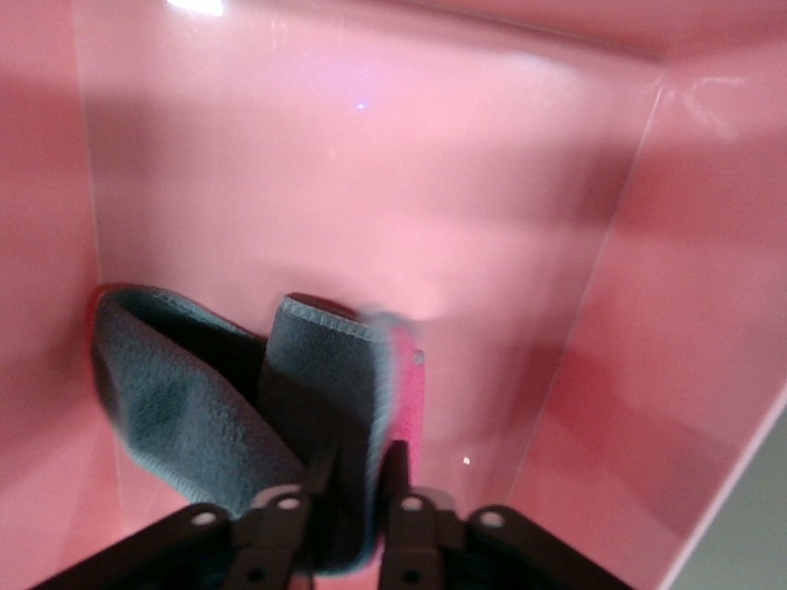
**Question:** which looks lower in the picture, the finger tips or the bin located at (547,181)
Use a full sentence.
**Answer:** The finger tips are lower in the picture.

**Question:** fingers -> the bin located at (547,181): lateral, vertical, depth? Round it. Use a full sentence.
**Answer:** To bring the fingertips to the bin, the gripper must move 7 centimeters right, 10 centimeters up and 4 centimeters forward.

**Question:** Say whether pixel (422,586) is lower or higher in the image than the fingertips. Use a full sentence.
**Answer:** Pixel (422,586) is lower in the image.

